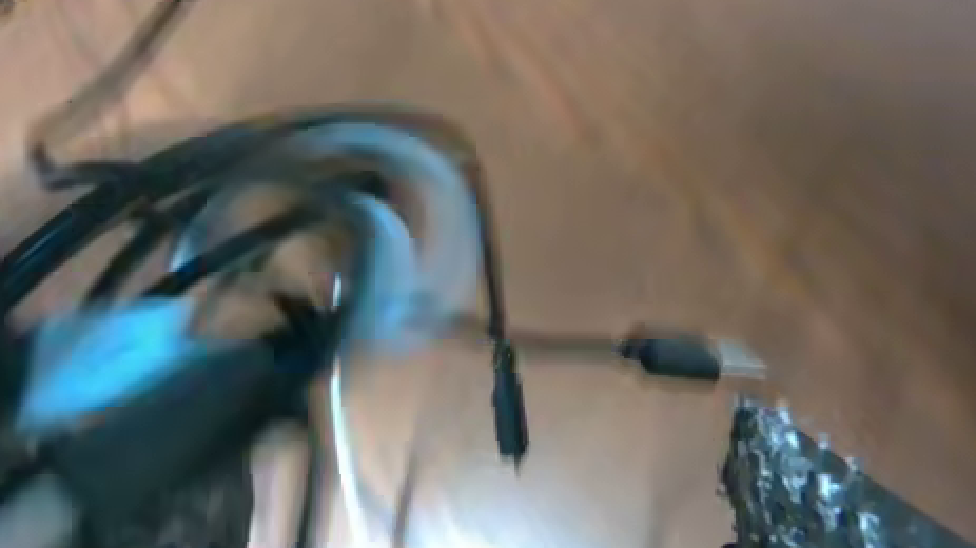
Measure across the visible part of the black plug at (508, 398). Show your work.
Actual size ≈ 5.5 cm
Edges: (503, 341), (514, 463)
Size in the image = √((514 − 503)² + (463 − 341)²) = 122 px
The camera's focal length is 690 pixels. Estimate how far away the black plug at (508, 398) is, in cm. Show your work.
Distance = focal length × actual size / size in the image = 690 × 5.5 / 122 = 31.1 cm
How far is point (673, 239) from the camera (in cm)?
30.8
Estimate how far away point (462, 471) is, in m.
0.296
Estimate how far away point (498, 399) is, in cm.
30.6
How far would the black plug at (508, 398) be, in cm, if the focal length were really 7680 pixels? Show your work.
Distance = focal length × actual size / size in the image = 7680 × 5.5 / 122 = 346.2 cm
